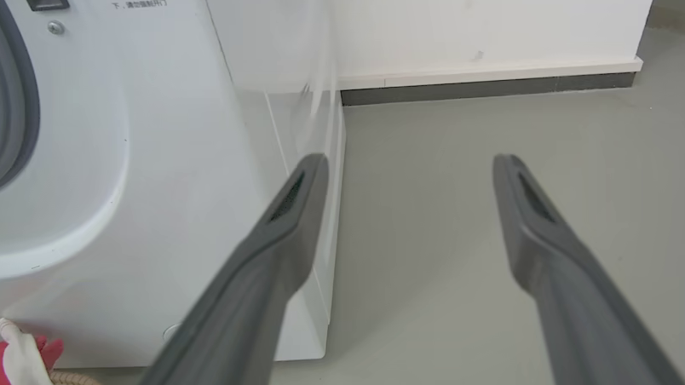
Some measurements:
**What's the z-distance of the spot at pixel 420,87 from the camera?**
Around 92.8 centimeters.

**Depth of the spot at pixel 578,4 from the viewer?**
Around 74.9 centimeters.

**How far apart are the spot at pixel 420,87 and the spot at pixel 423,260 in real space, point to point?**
Around 43.8 centimeters.

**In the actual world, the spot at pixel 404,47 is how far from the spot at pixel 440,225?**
Around 39.9 centimeters.

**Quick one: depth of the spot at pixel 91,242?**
Around 39.1 centimeters.

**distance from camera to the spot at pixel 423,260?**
Around 65.9 centimeters.

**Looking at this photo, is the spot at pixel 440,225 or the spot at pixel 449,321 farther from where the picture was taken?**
The spot at pixel 440,225.

